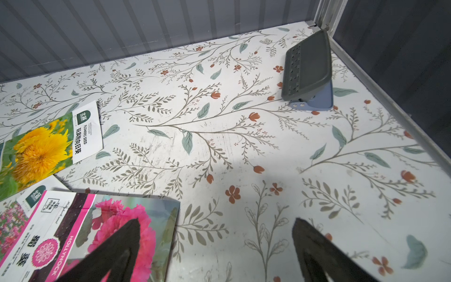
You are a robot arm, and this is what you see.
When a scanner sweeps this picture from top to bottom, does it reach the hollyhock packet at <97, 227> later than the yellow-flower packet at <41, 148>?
yes
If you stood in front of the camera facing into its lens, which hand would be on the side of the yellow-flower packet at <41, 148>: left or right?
right
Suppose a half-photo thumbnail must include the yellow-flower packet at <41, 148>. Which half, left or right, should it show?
left
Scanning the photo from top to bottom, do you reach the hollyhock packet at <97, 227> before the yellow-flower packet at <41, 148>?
no
